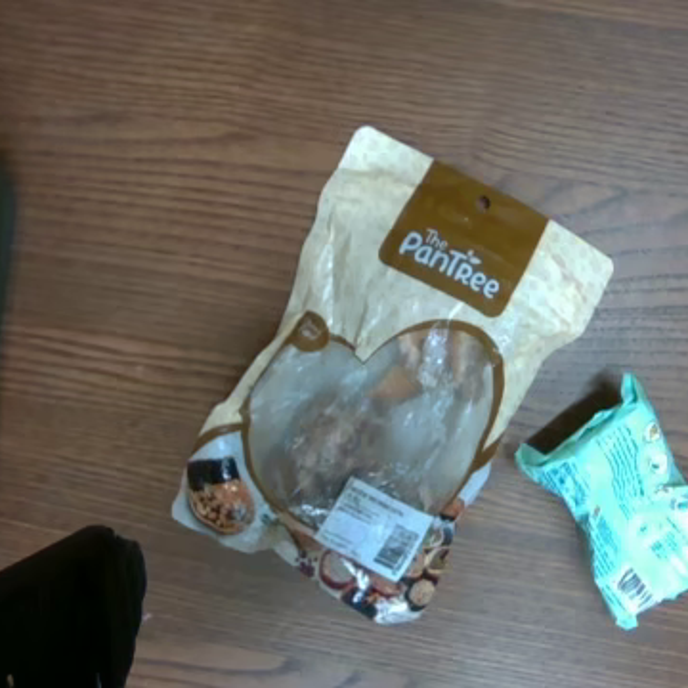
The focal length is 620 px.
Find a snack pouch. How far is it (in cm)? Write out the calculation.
Pixel: (450, 285)
Opposite edges: (296, 568), (489, 188)
Size in the image = √((489 - 296)² + (568 - 188)²) = 426 px
Physical size ≈ 21.8 cm
Depth = focal length · physical size / size in the image = 620 · 21.8 / 426 = 31.7 cm
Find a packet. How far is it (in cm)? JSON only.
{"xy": [662, 536], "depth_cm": 31.2}
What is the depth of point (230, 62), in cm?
34.0
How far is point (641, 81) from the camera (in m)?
0.333
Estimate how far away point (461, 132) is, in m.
0.337
